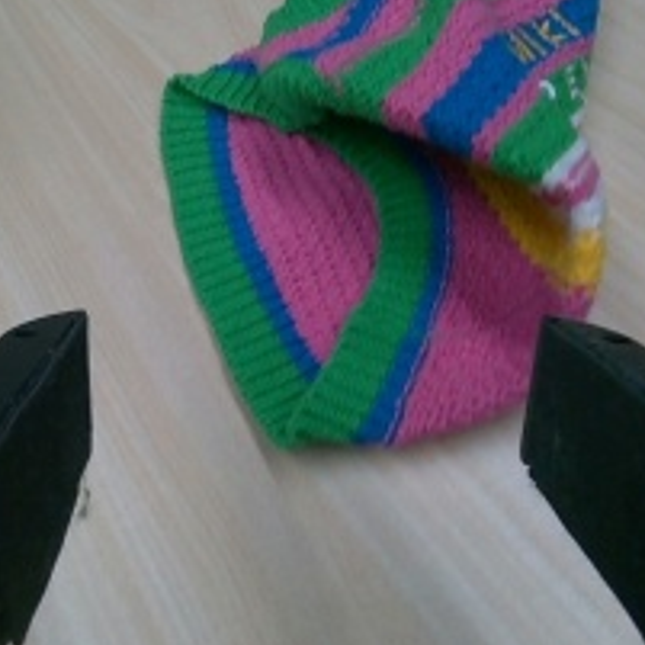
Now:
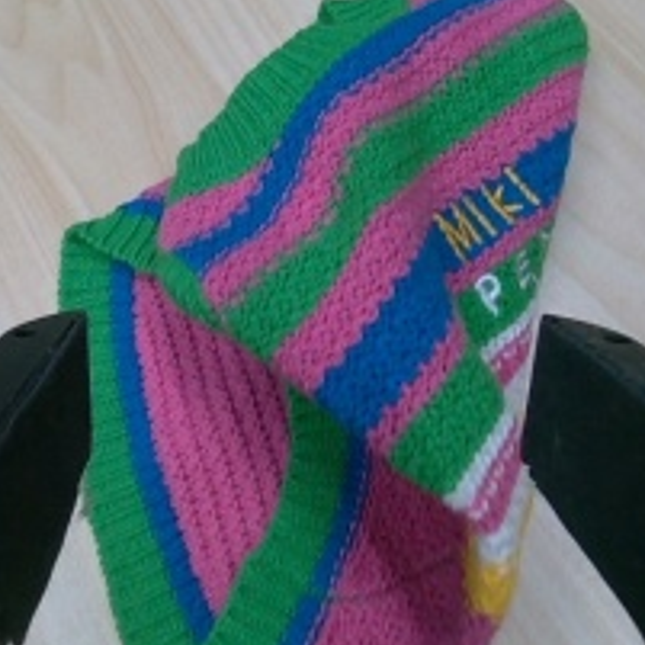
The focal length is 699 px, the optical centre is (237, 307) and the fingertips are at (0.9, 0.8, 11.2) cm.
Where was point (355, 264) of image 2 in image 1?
[446, 35]
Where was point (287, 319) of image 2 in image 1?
[392, 76]
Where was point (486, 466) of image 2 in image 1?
[572, 161]
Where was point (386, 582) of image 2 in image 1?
[478, 323]
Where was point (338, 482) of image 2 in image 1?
[427, 254]
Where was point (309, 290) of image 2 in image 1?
[408, 59]
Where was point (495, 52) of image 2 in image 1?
out of view
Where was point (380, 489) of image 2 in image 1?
[463, 259]
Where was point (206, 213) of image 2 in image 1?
[301, 42]
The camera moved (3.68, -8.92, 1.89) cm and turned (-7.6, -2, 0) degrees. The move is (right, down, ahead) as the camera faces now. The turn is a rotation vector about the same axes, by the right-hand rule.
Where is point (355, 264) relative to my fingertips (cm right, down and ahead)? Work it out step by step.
In image 1: (446, 35)
Lens distortion: small
With the camera's turn undone = (446, 35) rotated by (7.6, 2, 0) degrees = (487, -82)
Disparity in y = -82 − 264 = -346 px
Pixels from centre = -82 − 307 = -389 px
Depth = (focal length × move down − pixels from centre × move ahead) / disparity = (699 × (-8.92) − (-389) × 1.89) / (-346) = (-6235.08 − (-735.21)) / (-346) = -5499.87 / (-346) = 15.9 cm
Right of the camera = (x − centre x) × depth / focal length = (355 − 237) × 15.9 / 699 = 2.7 cm
Down from the camera = (y − centre y) × depth / focal length = (264 − 307) × 15.9 / 699 = -1.0 cm
From the fingertips = (right, down, depth) − fingertips = (2.7, -1.0, 15.9) − (0.9, 0.8, 11.2) = (1.8, -1.8, 4.7) cm
If I closed now, would that point be between the fingertips? no
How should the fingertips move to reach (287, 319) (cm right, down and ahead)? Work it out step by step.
In image 1: (392, 76)
Lens distortion: small
With the camera's turn undone = (392, 76) rotated by (7.6, 2, 0) degrees = (427, -35)
Disparity in y = -35 − 319 = -354 px
Pixels from centre = -35 − 307 = -342 px
Depth = (focal length × move down − pixels from centre × move ahead) / disparity = (699 × (-8.92) − (-342) × 1.89) / (-354) = (-6235.08 − (-646.38)) / (-354) = -5588.7 / (-354) = 15.8 cm
Right of the camera = (x − centre x) × depth / focal length = (287 − 237) × 15.8 / 699 = 1.1 cm
Down from the camera = (y − centre y) × depth / focal length = (319 − 307) × 15.8 / 699 = 0.3 cm
From the fingertips = (right, down, depth) − fingertips = (1.1, 0.3, 15.8) − (0.9, 0.8, 11.2) = (0.2, -0.5, 4.6) cm
If I closed now, would that point be between the fingertips? no
